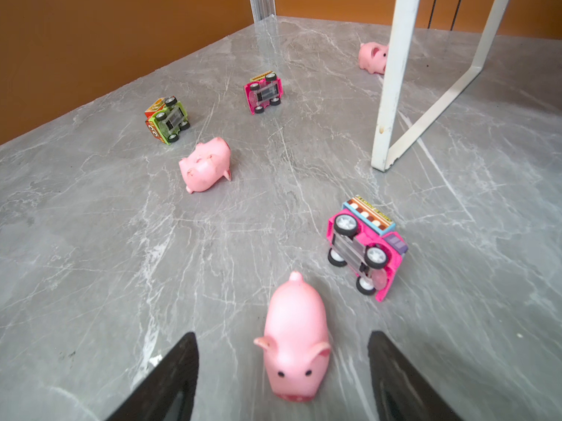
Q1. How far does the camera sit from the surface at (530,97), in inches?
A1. 9.2 in

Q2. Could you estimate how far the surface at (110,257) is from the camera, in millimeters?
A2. 188 mm

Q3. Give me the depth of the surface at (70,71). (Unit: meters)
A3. 0.361 m

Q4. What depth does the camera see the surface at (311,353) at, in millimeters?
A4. 108 mm

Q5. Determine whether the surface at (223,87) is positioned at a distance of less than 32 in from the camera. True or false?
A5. true

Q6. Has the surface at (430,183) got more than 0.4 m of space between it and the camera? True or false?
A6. false

